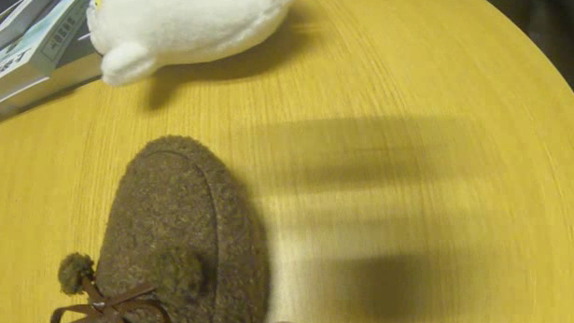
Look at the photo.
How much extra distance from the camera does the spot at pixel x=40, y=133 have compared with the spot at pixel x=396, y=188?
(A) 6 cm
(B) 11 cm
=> (A)
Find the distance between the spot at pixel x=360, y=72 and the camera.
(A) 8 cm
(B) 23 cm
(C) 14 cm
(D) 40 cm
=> (B)
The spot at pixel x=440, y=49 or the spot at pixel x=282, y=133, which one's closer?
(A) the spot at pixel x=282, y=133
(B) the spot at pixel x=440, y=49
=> (A)
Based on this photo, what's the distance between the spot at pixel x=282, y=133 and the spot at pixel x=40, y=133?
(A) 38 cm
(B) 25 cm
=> (B)
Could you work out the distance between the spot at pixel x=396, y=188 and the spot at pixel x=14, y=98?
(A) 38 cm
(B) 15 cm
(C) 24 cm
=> (A)
